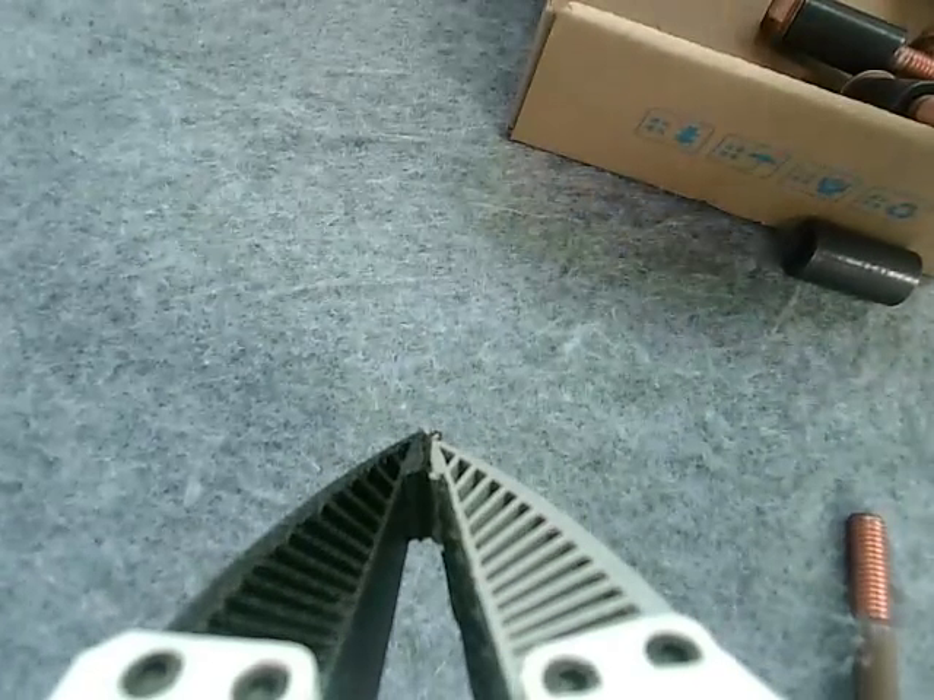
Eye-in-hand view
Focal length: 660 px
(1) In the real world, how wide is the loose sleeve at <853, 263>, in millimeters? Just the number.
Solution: 17
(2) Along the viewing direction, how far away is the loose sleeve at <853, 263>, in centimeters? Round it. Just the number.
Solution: 19
